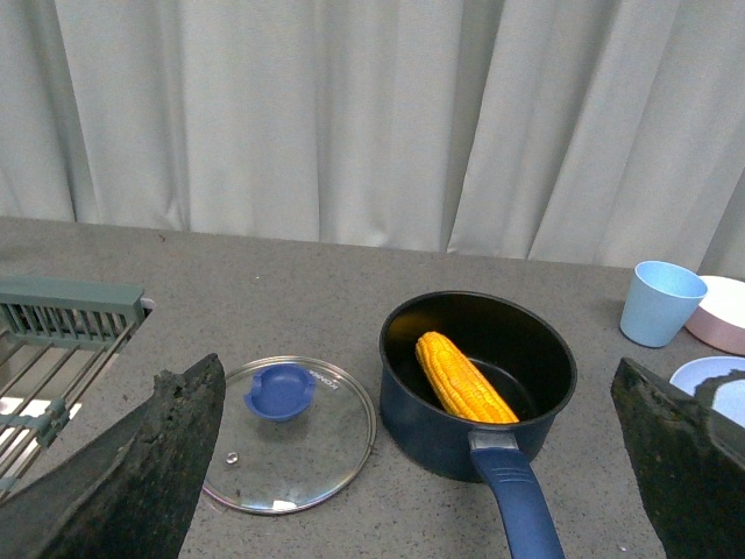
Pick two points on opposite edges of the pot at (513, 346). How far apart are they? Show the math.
Real span ≈ 14.1 cm
Edge pixels: (382, 417), (548, 429)
Span in pixels = √((548 - 382)² + (429 - 417)²) = 166 px
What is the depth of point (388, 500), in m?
0.373
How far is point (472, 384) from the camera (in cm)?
39.9
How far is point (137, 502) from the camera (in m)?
0.069
